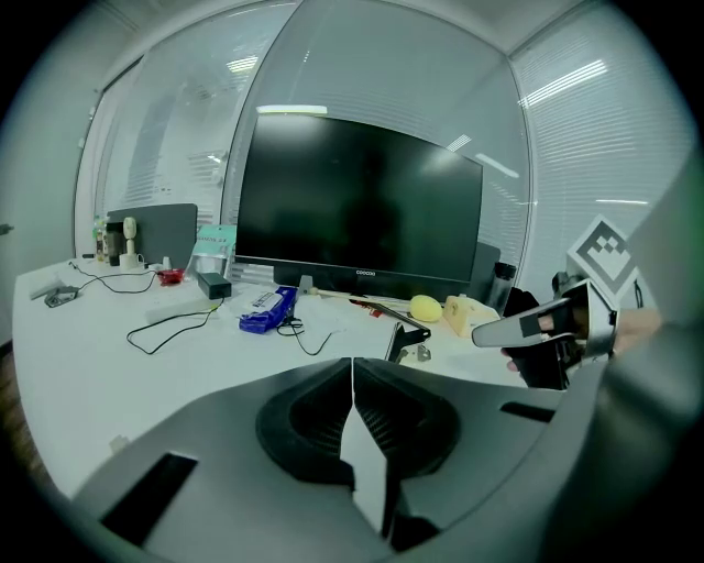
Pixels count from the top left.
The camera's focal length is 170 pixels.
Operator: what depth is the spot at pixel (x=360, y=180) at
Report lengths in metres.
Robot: about 0.33 m
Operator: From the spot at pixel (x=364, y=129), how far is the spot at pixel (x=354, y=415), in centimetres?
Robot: about 52 cm
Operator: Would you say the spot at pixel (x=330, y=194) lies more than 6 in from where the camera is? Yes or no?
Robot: yes
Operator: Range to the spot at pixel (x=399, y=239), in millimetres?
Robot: about 366 mm
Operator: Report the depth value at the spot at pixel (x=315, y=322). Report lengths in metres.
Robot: about 0.32 m
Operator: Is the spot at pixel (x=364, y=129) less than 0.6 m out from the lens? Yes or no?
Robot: yes
